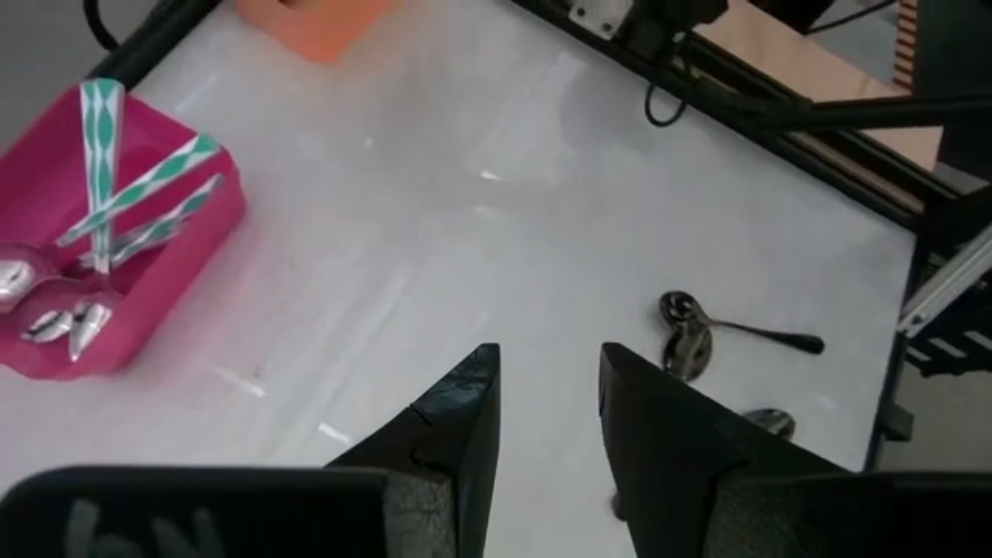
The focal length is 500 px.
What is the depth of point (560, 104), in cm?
49.6
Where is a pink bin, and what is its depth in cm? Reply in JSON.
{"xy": [42, 171], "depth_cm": 35.5}
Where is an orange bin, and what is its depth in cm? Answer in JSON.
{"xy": [315, 25], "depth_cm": 43.2}
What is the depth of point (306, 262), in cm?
41.0
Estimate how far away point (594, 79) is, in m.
0.512
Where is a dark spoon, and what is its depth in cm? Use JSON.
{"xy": [679, 307], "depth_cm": 43.8}
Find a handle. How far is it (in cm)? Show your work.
Location: (202, 148)
Edges: (58, 246), (212, 140)
Size in the image = √((212 − 58)² + (246 − 140)²) = 187 px
True size ≈ 13.1 cm
Depth = focal length × true size / size in the image = 500 × 13.1 / 187 = 35.0 cm
